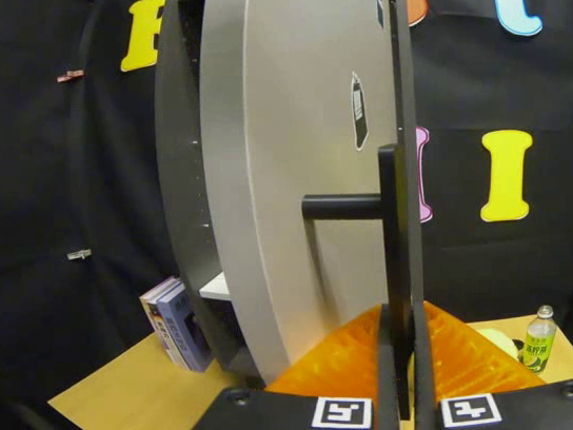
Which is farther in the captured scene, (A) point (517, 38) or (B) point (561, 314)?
(B) point (561, 314)

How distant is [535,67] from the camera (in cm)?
70.3

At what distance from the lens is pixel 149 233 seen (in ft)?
3.59

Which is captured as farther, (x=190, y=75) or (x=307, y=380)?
(x=190, y=75)

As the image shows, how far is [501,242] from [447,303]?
28.5cm

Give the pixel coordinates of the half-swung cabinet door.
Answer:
[290,121]

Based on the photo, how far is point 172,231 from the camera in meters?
0.54

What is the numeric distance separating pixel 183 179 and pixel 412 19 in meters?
0.77

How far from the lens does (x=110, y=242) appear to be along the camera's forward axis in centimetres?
112.8

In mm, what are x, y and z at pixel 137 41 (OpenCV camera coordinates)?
(-559, -608, 956)

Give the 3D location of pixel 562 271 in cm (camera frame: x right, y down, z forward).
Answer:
(86.8, 25.7, 85.3)

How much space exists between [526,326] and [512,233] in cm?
33.5

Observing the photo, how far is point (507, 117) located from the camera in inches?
30.54

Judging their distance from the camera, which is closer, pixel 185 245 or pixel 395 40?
pixel 395 40

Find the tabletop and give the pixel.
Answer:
(137, 406)

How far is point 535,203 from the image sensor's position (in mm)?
823

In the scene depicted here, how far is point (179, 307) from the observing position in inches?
29.26

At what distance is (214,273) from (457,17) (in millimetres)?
964

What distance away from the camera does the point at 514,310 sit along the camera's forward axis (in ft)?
3.08
